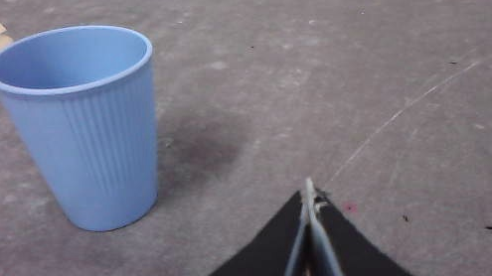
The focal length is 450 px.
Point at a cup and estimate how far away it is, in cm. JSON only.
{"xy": [78, 128], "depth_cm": 22.1}
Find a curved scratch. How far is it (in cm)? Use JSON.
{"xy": [432, 89], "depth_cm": 43.2}
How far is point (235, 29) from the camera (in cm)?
55.0
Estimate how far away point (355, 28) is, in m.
0.56
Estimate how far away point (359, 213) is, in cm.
29.4
